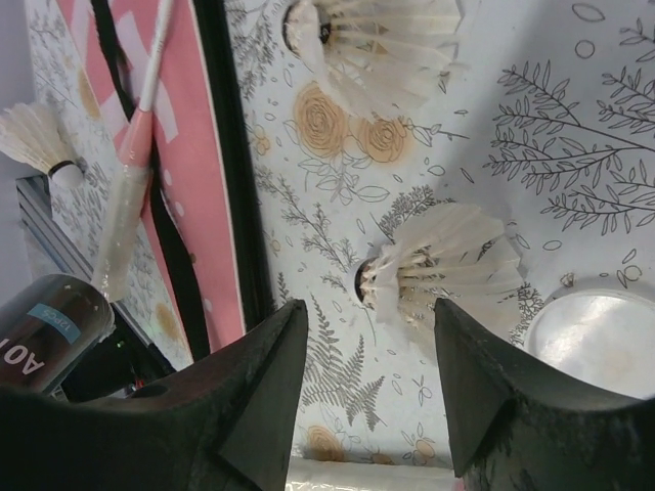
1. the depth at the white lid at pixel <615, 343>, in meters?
roughly 0.164 meters
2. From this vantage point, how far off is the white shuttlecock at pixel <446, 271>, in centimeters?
roughly 19.8 centimeters
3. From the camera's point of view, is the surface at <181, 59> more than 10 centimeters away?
yes
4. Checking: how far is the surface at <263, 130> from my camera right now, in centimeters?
roughly 27.0 centimeters
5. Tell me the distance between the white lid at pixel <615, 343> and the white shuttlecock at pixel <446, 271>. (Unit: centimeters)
roughly 7.4 centimeters
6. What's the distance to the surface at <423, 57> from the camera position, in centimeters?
roughly 18.0 centimeters
